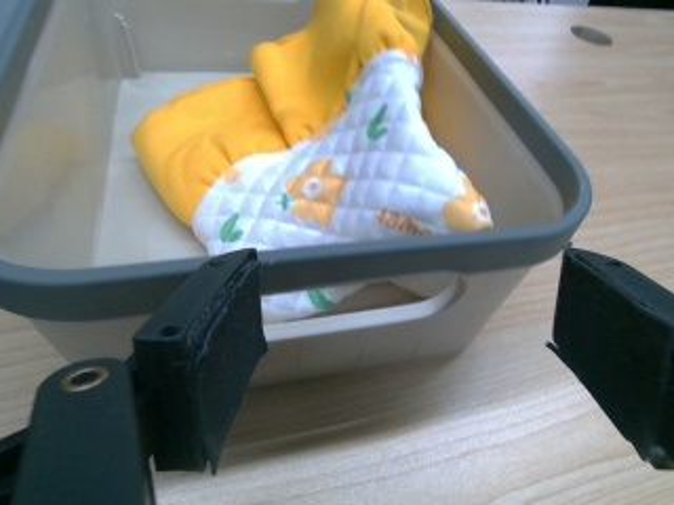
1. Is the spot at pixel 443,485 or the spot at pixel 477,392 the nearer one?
The spot at pixel 443,485
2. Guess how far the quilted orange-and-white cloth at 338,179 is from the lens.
19.1 cm
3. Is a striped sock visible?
No
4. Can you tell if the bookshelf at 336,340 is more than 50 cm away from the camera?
No bookshelf in this image
